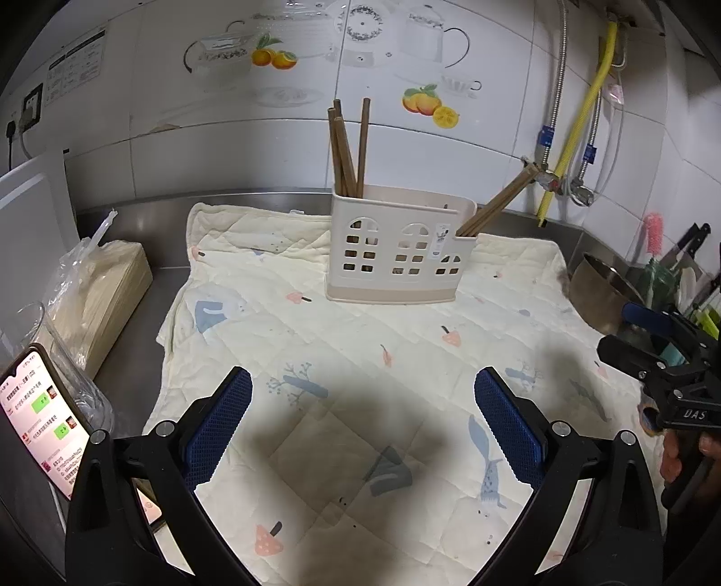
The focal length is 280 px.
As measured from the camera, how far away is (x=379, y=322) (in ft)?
1.078

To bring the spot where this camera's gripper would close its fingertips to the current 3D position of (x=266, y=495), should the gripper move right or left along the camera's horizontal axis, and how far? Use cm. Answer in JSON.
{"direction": "left", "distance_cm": 7.0}

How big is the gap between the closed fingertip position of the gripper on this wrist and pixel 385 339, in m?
0.178

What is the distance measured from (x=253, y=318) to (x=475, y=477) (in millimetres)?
277

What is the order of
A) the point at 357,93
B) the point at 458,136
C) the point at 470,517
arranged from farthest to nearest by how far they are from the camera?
1. the point at 458,136
2. the point at 357,93
3. the point at 470,517

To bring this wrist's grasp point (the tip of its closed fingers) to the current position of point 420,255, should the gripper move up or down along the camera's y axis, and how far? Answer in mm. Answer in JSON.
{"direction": "up", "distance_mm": 77}

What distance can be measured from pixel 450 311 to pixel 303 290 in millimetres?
197

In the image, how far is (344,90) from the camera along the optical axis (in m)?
0.301

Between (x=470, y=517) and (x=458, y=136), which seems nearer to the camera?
(x=470, y=517)

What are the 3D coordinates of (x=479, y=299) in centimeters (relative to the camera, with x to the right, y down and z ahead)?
(17.6, 1.2, 39.5)

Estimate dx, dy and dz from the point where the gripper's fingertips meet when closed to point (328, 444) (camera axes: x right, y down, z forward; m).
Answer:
(-0.027, 0.089, 0.068)

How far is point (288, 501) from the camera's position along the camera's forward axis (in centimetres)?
15.3

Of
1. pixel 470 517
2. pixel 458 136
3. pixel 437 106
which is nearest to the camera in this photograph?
pixel 470 517

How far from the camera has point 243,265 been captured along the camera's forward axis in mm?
355

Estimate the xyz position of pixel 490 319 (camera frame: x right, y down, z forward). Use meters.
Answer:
(0.176, 0.039, 0.357)

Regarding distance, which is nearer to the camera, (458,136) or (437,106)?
(437,106)

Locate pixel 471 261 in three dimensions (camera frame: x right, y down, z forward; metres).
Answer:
(0.189, -0.052, 0.459)

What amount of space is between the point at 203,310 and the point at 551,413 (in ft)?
1.340

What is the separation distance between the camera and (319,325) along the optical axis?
1.012ft

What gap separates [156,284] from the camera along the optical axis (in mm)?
331

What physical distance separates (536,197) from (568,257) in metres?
0.207

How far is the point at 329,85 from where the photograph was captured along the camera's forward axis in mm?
293

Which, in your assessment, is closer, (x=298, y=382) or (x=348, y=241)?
(x=298, y=382)

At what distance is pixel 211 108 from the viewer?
27.2 centimetres

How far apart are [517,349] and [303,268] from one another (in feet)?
1.006

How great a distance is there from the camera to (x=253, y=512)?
13.9cm

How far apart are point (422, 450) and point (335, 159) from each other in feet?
0.881
